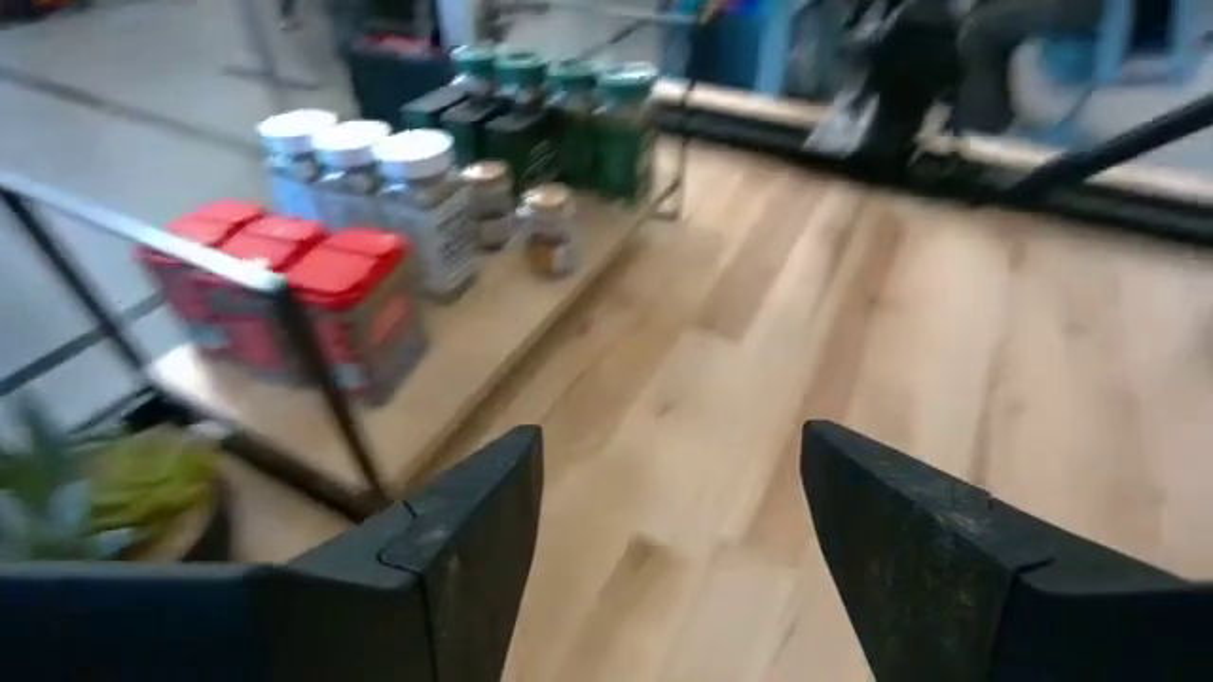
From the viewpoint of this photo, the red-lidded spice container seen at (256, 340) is 35 centimeters away.
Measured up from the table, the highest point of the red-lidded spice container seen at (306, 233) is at 13 centimeters.
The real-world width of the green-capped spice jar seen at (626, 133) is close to 5 centimeters.
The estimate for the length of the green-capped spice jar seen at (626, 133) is 10 centimeters.
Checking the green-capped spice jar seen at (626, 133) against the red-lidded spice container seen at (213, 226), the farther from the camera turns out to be the green-capped spice jar.
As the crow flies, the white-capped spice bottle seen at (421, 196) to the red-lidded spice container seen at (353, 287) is 10 centimeters.
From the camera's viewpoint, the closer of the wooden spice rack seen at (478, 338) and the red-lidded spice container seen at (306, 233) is the red-lidded spice container.
